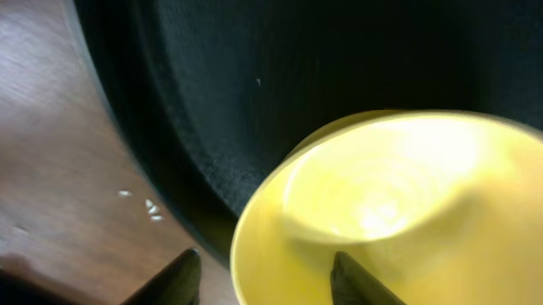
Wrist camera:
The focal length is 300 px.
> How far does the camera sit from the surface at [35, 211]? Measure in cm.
18.2 cm
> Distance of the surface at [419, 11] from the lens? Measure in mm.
118 mm
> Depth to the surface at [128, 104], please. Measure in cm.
12.8 cm
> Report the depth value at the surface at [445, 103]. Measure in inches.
5.1 in
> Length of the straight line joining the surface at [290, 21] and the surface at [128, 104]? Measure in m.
0.078 m
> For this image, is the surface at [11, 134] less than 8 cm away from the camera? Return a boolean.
False
